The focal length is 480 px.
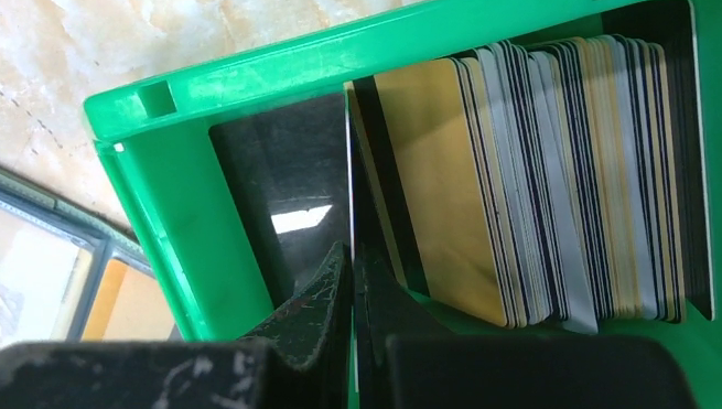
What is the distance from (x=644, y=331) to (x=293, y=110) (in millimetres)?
135

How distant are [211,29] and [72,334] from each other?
0.150 metres

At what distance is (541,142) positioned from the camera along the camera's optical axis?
127 mm

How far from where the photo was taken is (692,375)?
4.97 inches

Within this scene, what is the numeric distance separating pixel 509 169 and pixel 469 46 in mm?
52

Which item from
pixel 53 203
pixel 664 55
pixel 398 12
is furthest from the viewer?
pixel 53 203

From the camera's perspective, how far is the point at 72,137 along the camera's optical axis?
0.625 ft

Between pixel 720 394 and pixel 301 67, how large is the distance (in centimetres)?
12.9

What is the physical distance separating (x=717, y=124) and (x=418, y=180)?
0.265 ft

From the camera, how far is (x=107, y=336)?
0.215m

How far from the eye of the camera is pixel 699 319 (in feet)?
0.435

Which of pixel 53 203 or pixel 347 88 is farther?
pixel 53 203

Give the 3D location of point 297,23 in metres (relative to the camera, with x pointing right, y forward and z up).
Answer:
(-0.022, 0.165, 0.063)

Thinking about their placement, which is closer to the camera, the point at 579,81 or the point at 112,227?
the point at 579,81

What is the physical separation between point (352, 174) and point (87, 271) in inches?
4.78

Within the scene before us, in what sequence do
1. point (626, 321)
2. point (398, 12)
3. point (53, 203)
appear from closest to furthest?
point (398, 12)
point (626, 321)
point (53, 203)

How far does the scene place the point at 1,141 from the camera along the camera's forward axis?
0.640 ft

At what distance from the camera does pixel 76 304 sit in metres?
0.209

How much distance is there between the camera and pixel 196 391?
0.032 meters

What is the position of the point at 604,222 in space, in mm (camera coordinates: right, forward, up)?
(69, 133, -5)

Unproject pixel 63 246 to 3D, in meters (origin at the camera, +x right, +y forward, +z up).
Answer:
(-0.123, 0.199, -0.017)

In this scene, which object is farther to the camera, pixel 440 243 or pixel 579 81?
pixel 440 243

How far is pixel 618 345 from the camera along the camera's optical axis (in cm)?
3.5
